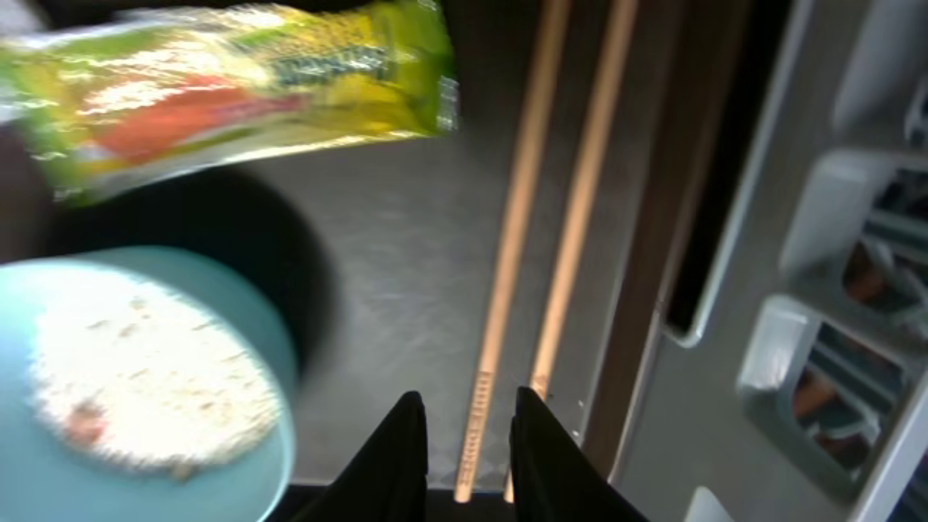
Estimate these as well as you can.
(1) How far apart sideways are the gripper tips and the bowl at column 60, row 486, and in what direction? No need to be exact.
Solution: Roughly 15 centimeters to the left for the bowl at column 60, row 486.
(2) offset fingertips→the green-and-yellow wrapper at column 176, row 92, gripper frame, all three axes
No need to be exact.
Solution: Move the gripper 9 centimeters to the left, 6 centimeters up and 9 centimeters forward.
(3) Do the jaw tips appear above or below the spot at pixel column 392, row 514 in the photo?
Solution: In the photo, the jaw tips are above the spot at pixel column 392, row 514.
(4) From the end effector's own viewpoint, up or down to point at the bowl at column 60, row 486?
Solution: Go down.
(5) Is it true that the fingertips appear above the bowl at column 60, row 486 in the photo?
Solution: Yes.
